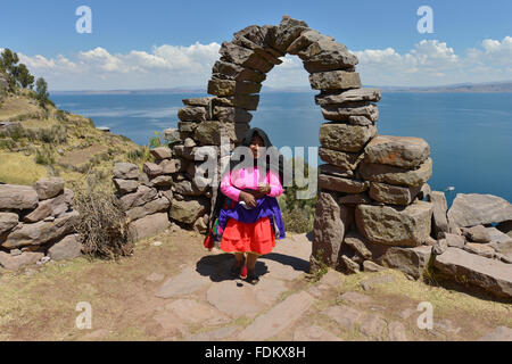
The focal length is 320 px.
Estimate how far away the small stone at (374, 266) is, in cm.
434.8
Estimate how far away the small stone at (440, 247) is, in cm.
403.5
